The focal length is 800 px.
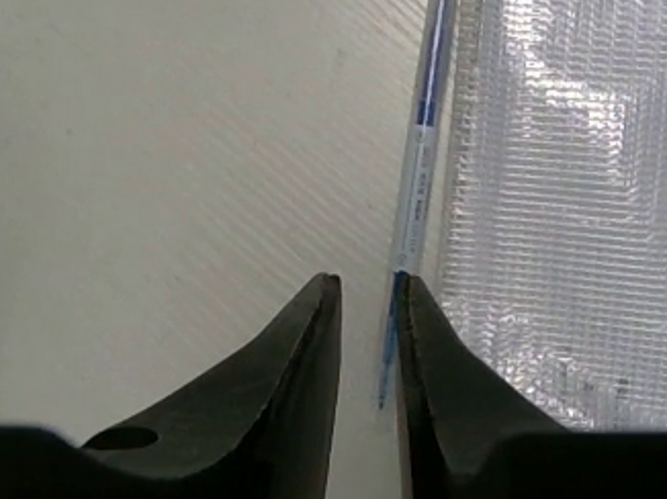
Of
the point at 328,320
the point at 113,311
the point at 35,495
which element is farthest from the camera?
the point at 113,311

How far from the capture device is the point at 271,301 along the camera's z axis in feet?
0.914

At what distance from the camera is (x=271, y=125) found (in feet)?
0.901

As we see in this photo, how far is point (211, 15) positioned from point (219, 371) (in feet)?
0.663

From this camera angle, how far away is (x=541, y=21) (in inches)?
9.88

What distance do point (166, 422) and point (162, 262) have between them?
0.207 meters

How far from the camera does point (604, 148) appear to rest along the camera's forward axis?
0.249m

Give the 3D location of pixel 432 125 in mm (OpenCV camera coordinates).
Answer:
(33, -41, 262)

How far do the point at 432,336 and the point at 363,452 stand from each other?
16.9 cm

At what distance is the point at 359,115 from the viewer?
26.8 cm

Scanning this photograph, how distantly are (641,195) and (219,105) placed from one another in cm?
14.4

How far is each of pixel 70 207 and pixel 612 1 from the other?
0.651 ft

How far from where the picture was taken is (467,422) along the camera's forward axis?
82 millimetres

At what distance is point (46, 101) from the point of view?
29.1 cm

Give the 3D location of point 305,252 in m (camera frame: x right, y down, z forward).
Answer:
(-0.009, 0.001, 0.275)

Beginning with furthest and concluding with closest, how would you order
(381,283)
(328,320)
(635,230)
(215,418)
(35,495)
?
(381,283) > (635,230) > (328,320) > (215,418) > (35,495)

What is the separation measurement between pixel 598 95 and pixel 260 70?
0.371ft

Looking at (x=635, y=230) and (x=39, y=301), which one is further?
(x=39, y=301)

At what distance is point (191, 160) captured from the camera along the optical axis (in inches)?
11.07

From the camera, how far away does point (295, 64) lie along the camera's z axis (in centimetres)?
27.1

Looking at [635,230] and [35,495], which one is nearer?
[35,495]

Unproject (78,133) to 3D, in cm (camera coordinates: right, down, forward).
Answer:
(-9.0, -4.1, 28.9)

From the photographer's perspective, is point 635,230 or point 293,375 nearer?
point 293,375
